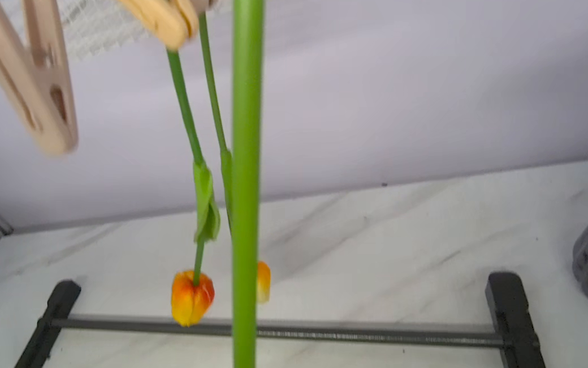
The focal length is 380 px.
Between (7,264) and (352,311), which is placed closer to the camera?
(352,311)

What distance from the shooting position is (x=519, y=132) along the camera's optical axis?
1.660ft

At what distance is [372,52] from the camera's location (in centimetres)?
45.2

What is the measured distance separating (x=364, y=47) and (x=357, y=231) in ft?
0.671

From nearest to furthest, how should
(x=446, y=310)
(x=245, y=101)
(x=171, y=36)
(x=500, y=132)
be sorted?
(x=245, y=101) < (x=171, y=36) < (x=446, y=310) < (x=500, y=132)

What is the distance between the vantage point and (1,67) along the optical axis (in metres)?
0.119

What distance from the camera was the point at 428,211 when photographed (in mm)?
498

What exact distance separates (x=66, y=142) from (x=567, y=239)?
477mm

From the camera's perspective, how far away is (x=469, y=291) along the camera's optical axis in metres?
0.416

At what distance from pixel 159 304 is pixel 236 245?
0.482 m

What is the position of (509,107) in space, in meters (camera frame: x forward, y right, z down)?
(0.484, 0.243, -0.081)

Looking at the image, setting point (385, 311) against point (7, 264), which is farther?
point (7, 264)

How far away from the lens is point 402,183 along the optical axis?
566mm

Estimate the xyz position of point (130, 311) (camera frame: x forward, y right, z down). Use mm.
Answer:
(494, -228, 165)

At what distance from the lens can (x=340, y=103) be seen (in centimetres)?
49.5

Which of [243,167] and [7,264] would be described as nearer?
[243,167]

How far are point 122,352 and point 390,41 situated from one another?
472 mm

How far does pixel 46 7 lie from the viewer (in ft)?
0.425

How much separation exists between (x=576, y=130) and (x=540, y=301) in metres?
0.214

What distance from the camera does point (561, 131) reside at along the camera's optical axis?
1.644 feet

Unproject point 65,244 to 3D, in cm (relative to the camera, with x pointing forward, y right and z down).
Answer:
(62.7, -41.2, 10.1)

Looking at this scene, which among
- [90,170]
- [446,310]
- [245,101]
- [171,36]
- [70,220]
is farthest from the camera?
[70,220]

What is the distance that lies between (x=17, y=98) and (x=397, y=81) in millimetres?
418
